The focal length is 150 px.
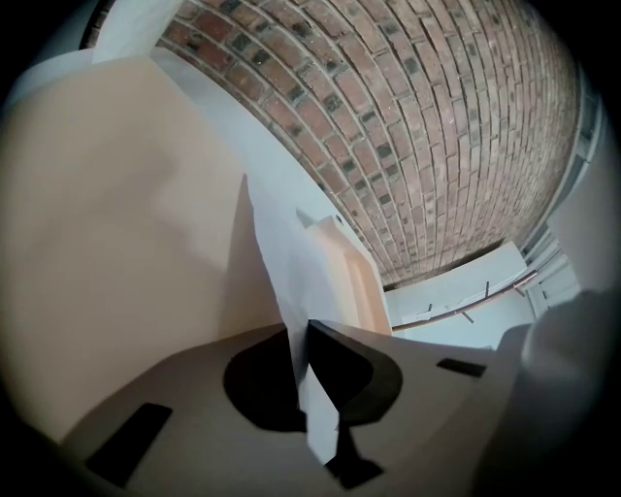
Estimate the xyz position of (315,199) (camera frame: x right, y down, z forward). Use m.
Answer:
(0.023, -0.131, 0.381)

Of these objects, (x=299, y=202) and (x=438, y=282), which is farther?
(x=438, y=282)

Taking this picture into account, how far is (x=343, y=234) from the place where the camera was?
26.4 cm

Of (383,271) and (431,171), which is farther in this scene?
(383,271)

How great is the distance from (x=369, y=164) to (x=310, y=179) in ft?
0.64

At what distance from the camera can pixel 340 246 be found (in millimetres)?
298

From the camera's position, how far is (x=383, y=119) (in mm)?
294

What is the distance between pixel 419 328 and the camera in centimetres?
90.6

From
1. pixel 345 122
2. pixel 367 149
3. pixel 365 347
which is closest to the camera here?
pixel 365 347

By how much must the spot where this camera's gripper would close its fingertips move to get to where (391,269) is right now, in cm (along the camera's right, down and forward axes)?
(60.1, 10.0, 86.0)

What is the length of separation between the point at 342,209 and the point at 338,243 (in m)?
0.31

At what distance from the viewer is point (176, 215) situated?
0.312 feet

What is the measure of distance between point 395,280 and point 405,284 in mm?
127

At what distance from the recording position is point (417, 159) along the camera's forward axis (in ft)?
1.22

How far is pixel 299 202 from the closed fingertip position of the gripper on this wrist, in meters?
0.23

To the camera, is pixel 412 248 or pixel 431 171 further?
pixel 412 248

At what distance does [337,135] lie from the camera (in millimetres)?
341

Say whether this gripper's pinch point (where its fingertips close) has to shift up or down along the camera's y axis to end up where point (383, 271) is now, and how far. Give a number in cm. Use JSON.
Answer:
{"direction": "down", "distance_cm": 11.4}

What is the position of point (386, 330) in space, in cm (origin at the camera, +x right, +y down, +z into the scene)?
(17.5, 18.1, 27.5)

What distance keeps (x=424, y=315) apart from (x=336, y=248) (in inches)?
33.89

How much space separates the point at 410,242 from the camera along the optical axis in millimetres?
715

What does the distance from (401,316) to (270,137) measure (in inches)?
55.79

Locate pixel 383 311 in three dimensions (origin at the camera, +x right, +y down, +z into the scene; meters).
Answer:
(0.171, 0.141, 0.292)

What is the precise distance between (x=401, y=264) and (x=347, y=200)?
0.70m

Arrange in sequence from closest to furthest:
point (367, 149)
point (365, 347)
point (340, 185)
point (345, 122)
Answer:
point (365, 347) → point (345, 122) → point (367, 149) → point (340, 185)

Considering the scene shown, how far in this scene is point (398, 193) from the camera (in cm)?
48.3

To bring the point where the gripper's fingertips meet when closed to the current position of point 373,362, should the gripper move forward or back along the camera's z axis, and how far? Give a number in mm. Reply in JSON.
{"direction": "back", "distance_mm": 60}
